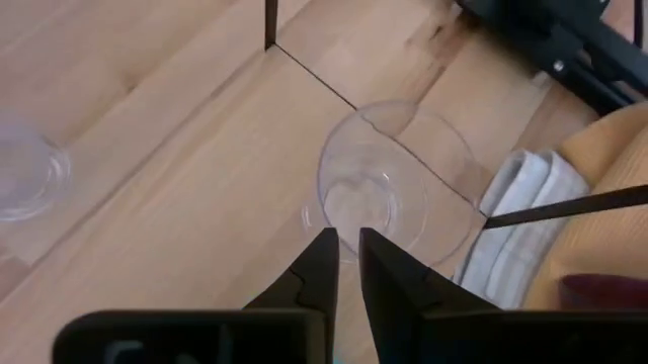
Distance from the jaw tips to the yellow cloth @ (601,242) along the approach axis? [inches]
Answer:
4.2 inches
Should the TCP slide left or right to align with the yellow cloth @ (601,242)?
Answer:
right
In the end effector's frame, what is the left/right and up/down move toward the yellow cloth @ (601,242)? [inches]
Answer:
7.4 inches to the right / 2.5 inches down
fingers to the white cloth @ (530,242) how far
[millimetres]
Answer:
215 millimetres
